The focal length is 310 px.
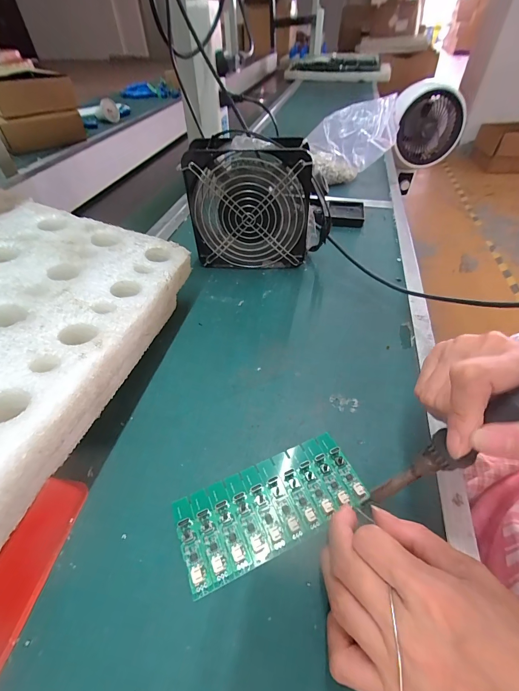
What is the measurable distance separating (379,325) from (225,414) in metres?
0.208

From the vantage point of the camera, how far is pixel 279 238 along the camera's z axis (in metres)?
0.411

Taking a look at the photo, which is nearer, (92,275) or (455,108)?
(92,275)

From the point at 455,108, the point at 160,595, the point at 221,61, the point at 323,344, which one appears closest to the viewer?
the point at 160,595

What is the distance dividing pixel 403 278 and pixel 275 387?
0.838ft

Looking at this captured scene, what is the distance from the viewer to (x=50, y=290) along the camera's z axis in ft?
0.868

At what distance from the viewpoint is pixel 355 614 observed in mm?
163

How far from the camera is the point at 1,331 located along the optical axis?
0.733 ft

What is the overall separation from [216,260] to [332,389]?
0.251m

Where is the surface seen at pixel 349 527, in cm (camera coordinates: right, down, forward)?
(5.8, 11.7, 20.1)

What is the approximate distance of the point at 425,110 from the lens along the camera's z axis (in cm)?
110.1

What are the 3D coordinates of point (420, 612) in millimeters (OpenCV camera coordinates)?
(74, 123, 143)

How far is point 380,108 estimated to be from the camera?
57.0cm

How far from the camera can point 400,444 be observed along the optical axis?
0.260 m

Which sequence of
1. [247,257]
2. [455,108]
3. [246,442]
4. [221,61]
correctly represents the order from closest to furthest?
[246,442] < [247,257] < [221,61] < [455,108]

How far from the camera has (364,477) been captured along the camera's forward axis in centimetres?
24.7

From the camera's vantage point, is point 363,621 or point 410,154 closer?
point 363,621

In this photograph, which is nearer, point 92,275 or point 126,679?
point 126,679

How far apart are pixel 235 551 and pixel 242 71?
2660 millimetres

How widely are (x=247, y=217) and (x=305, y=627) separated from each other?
39.1 cm

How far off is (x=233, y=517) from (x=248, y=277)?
0.997 ft

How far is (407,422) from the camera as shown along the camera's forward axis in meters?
0.273

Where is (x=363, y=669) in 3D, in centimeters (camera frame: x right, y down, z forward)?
(5.2, 16.3, 15.7)
